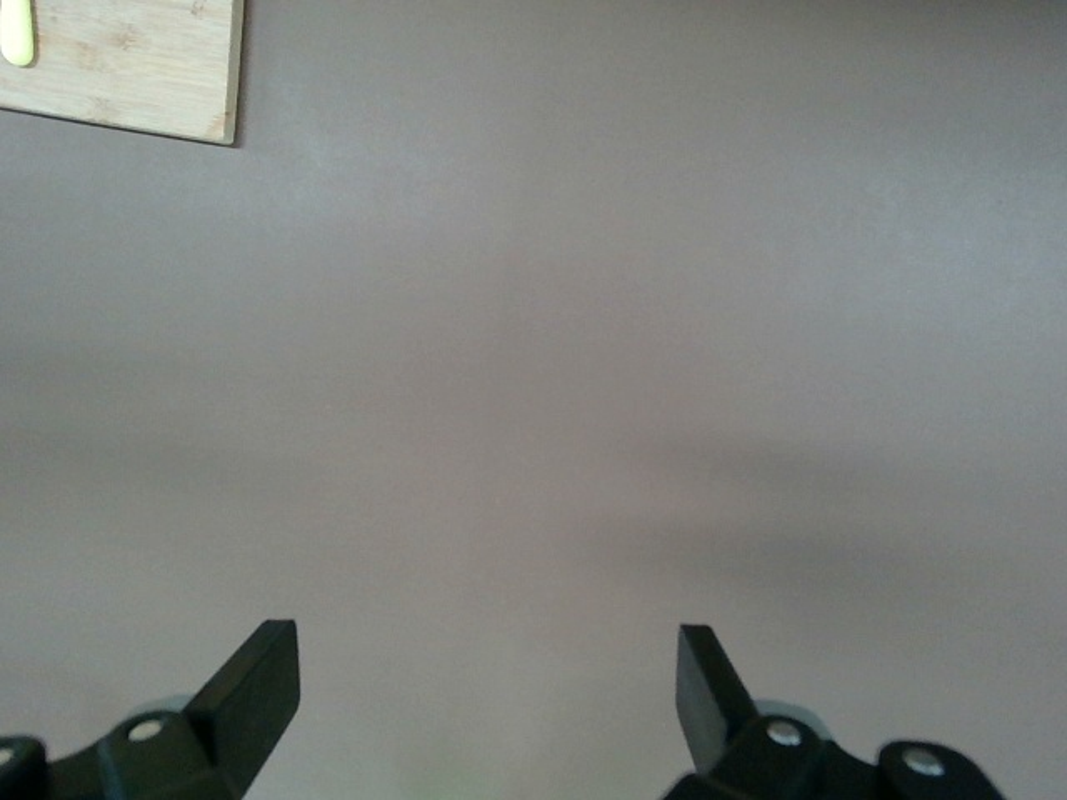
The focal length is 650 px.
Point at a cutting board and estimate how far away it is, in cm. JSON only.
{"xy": [139, 65], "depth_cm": 50.8}
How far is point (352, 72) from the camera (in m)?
0.510
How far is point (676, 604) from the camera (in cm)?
59.5
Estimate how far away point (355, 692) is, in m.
0.625
